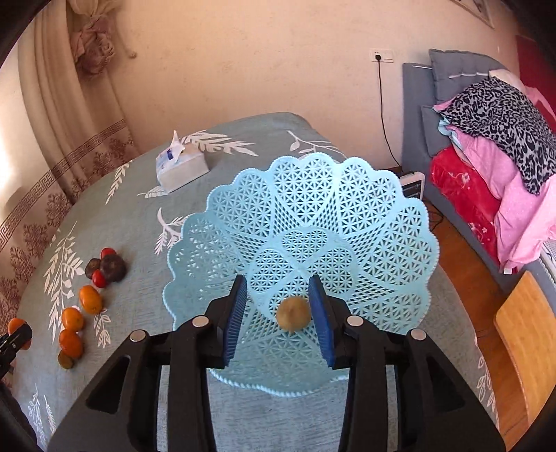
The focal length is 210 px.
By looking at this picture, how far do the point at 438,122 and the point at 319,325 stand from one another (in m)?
1.42

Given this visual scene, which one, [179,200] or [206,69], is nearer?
[179,200]

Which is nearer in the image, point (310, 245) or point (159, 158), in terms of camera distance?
point (310, 245)

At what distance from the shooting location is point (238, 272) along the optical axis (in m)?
0.21

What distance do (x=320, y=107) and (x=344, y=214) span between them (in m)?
1.12

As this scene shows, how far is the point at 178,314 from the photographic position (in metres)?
0.14

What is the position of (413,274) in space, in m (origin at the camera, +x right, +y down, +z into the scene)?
(0.096, 0.032, 0.124)

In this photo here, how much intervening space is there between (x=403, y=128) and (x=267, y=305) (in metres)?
1.56

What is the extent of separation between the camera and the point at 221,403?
12.1 cm

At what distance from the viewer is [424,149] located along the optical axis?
1.08 meters

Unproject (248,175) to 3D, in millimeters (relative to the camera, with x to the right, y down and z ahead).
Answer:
(-30, -58, 230)

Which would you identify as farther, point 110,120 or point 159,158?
point 110,120

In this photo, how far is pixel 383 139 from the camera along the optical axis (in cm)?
125.9

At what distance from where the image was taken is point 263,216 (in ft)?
0.78

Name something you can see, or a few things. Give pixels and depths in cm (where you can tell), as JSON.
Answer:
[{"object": "wooden chair", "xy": [525, 334]}, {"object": "light blue lattice basket", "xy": [365, 223], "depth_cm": 19.2}, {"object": "brown kiwi-like fruit", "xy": [294, 312], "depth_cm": 14.3}]

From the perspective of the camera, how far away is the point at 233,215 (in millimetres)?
229

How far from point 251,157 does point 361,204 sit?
254 mm

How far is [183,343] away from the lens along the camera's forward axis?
6.2 cm
